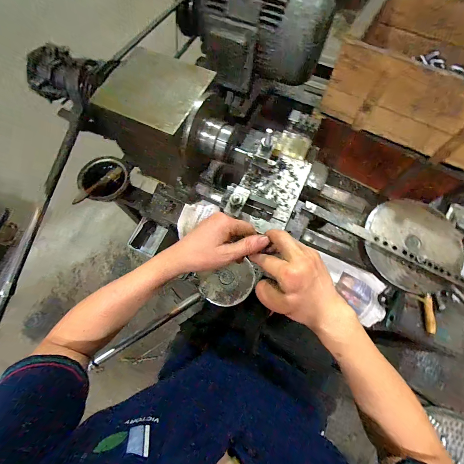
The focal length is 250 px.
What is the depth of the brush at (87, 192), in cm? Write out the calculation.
Edges: (73, 200), (122, 169)
Real span across the view ≈ 15.5 cm
Apparent span = √((122 - 73)² + (200 - 169)²) = 58 px
Depth = focal length × real span / apparent span = 250 × 15.5 / 58 = 66.8 cm
